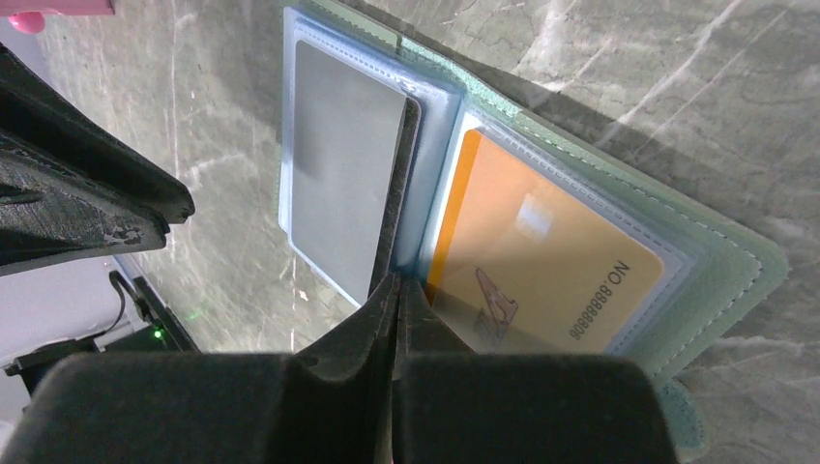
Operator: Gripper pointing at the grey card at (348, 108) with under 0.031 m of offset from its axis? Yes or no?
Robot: no
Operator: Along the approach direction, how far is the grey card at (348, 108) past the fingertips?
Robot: 0.028 m
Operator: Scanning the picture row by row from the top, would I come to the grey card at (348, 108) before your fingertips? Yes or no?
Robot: yes
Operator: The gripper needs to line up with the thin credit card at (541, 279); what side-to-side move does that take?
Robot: right: 0.036 m
